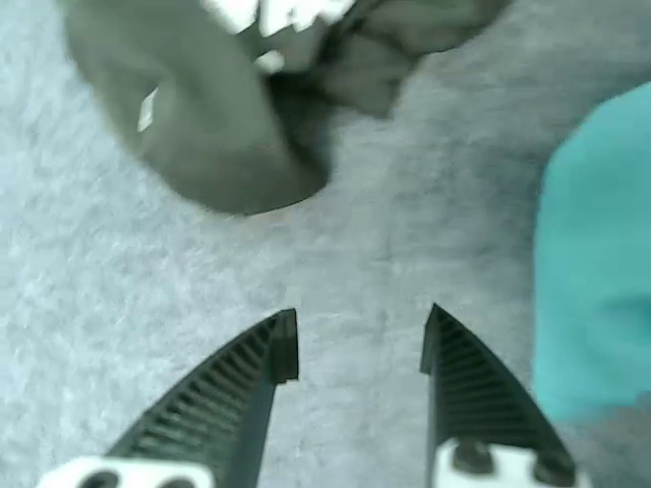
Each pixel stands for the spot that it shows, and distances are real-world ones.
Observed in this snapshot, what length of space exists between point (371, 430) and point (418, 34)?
188 millimetres

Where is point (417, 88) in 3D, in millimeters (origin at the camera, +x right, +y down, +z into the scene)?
(44, -73, 216)

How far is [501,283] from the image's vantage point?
215mm

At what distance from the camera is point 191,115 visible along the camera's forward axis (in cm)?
18.1

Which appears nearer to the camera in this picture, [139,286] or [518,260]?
[518,260]

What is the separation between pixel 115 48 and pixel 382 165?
0.125m

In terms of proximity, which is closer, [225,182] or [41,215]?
[225,182]

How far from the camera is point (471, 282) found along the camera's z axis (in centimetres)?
21.7

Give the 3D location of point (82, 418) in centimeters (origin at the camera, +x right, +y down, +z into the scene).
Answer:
(-13.6, 9.9, 26.1)

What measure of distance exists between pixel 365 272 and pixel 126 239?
0.131m

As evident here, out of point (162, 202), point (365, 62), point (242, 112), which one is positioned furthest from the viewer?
point (162, 202)

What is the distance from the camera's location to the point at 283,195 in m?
0.211

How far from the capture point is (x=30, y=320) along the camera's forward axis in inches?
10.39

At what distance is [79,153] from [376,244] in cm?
16.9

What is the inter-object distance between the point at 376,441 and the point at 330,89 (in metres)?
0.174

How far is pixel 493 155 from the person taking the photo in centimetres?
21.2

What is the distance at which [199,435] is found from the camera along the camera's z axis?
0.085 m

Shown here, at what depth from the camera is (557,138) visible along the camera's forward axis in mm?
207

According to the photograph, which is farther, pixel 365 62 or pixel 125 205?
pixel 125 205

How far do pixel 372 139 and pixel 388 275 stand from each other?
2.60 inches

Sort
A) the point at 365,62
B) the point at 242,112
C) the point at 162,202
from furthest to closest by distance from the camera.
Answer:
1. the point at 162,202
2. the point at 365,62
3. the point at 242,112

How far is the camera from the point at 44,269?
0.854 ft

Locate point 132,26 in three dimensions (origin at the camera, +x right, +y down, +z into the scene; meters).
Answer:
(-0.075, -0.085, 0.181)
